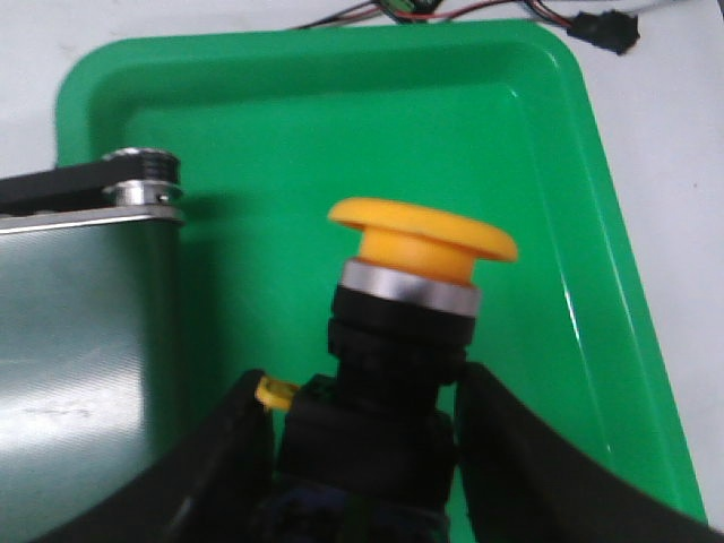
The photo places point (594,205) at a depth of 28.7 cm.
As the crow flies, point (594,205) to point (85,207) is 23.6 cm.
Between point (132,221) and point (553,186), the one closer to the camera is point (132,221).
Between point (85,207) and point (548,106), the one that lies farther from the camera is point (548,106).
